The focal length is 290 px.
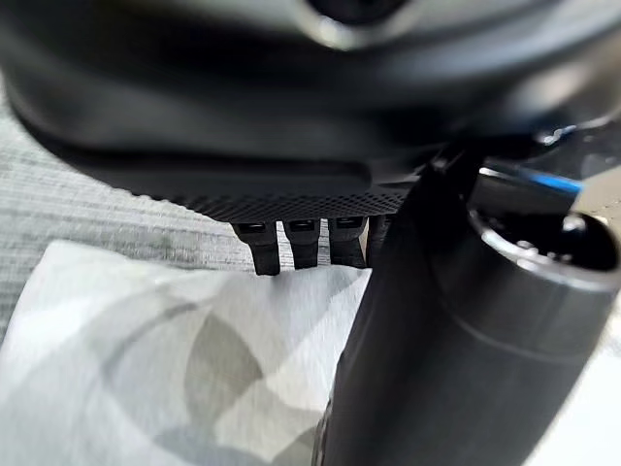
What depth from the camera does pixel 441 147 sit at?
0.190 ft

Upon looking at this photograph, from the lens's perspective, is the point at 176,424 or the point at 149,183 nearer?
the point at 149,183

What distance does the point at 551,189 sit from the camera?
5.1 cm

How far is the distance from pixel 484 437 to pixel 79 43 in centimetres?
9.6

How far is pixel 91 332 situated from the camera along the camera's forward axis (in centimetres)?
13.3

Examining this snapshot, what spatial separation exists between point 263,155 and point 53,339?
5.53 inches

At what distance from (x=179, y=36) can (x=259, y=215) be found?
0.052 m

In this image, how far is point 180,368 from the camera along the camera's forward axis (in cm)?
14.1

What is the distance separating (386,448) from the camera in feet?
0.211

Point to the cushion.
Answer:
[174,360]

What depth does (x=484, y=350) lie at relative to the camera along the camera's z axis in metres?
0.050

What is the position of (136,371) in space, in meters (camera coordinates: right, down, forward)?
(-0.082, 0.055, 0.129)

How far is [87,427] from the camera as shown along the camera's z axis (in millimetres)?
115

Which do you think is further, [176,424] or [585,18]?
[176,424]

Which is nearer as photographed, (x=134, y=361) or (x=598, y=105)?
(x=598, y=105)

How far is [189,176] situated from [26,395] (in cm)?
12.8

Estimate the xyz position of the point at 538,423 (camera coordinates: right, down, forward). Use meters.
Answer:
(0.041, 0.034, 0.056)

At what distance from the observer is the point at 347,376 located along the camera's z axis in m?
0.075
